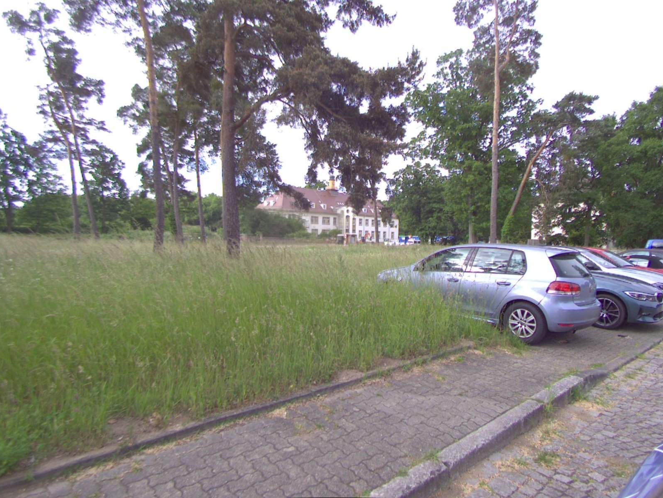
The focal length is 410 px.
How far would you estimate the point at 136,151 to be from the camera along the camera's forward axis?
161ft

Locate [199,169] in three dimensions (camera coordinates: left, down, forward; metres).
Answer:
(15.04, -8.66, 46.97)

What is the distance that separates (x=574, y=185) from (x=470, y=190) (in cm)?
1913

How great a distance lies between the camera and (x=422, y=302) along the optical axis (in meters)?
5.76

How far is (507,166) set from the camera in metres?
53.5

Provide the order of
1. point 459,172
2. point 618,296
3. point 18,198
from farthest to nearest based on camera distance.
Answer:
point 18,198 → point 459,172 → point 618,296

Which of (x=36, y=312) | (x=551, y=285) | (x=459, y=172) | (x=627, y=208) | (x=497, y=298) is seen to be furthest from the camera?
(x=627, y=208)

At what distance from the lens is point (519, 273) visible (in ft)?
20.8

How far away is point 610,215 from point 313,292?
72.6 meters

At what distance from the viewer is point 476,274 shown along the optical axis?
20.4 ft

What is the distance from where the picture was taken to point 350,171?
1180 cm

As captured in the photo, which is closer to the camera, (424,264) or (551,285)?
(551,285)

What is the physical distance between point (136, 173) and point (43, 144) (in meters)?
9.30

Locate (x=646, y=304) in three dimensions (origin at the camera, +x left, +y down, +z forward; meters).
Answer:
(-5.64, 0.95, 7.31)

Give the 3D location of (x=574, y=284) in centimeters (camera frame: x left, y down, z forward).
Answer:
(-359, 51, 604)

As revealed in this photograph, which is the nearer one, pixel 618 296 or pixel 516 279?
pixel 516 279

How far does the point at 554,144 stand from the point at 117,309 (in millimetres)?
57620

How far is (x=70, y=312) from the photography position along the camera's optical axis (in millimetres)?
3477

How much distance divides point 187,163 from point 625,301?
161ft

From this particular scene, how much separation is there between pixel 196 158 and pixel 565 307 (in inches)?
1809

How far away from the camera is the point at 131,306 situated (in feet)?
12.2

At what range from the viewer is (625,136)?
184ft
